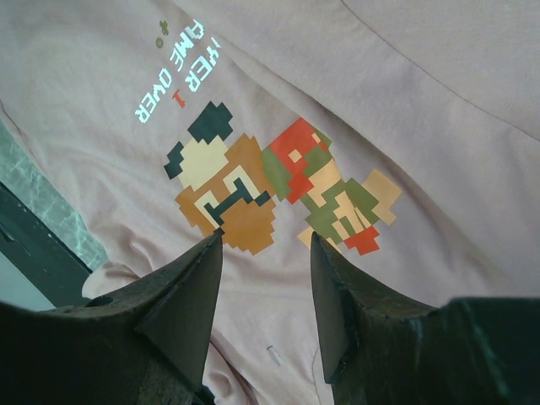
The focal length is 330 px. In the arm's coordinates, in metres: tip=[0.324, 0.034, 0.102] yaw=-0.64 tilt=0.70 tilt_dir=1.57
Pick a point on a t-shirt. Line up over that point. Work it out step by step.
T-shirt: pixel (267, 124)
Where the gripper would land: (329, 190)
Gap right in the picture ≈ -0.047 m
Gap up in the picture ≈ 0.041 m
Picture right, in the arm's axes = (cos(yaw), sin(yaw)) = (cos(-0.64), sin(-0.64)) = (0.802, -0.597)
Picture up, in the arm's axes = (-sin(yaw), cos(yaw)) = (0.597, 0.802)
Move = gap right × picture right + gap up × picture up = -0.047 × (0.802, -0.597) + 0.041 × (0.597, 0.802) = (-0.013, 0.061) m
Goal = tip + move = (0.324, 0.034) + (-0.013, 0.061) = (0.311, 0.095) m
Length of the move = √((-0.013)² + 0.061²) = 0.062 m
Lined up to begin with (within 0.02 m)? 0.062 ≥ 0.02, so no
